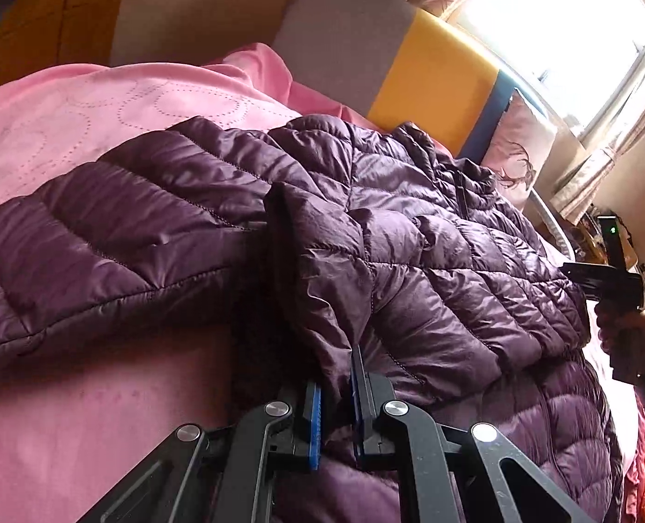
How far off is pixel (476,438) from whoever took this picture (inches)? Pixel (476,438) sits about 2.2 in away.
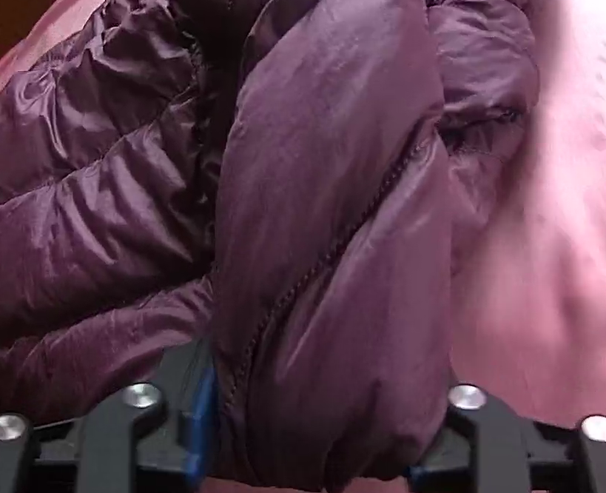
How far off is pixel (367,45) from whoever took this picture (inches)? Pixel (367,45) sits about 3.4 in away.
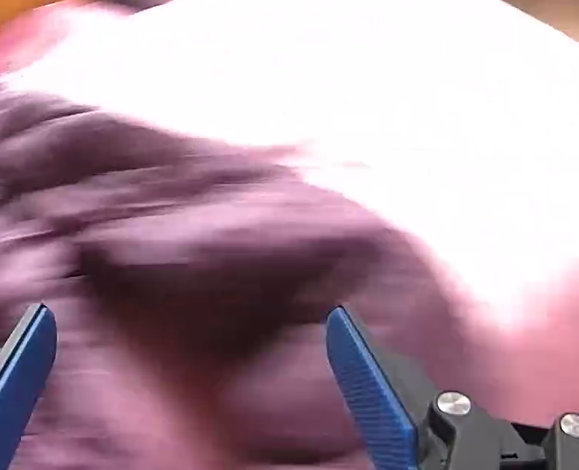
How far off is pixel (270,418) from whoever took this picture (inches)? Pixel (270,418) sits about 7.2 in away.
